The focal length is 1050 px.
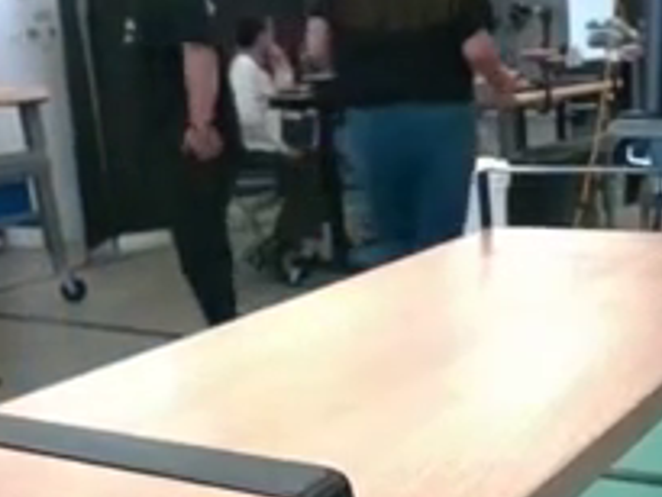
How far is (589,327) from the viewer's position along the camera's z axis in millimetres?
373

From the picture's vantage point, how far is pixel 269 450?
0.294m

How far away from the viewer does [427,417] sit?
303 mm

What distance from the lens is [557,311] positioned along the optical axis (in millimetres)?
403

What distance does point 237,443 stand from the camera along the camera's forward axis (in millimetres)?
303

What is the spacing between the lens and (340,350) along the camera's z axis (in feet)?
1.256

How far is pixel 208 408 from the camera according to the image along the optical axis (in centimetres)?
33.7

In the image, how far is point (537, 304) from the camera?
412 millimetres

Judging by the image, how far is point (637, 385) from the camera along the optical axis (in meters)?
0.307
